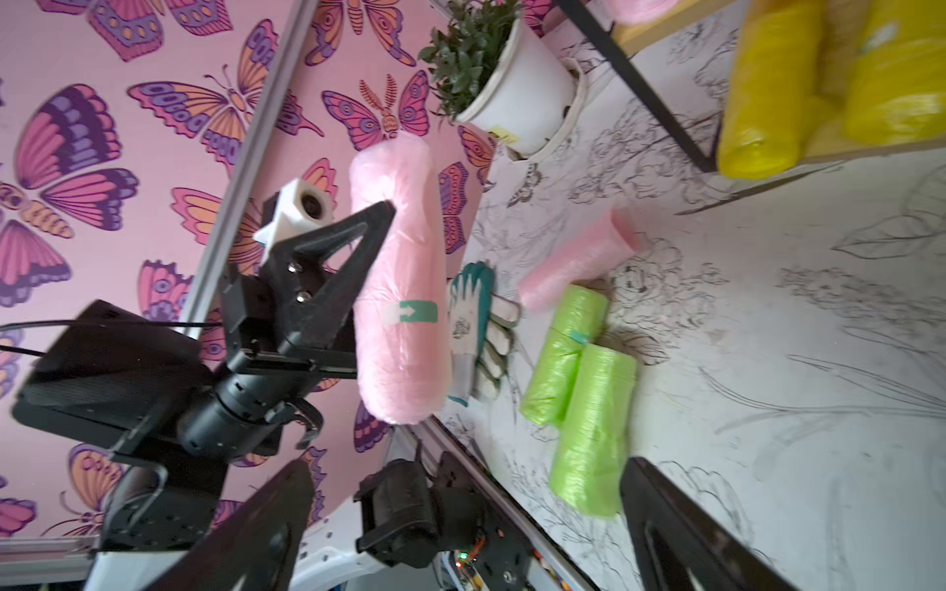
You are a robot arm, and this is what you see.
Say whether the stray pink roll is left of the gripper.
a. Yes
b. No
b
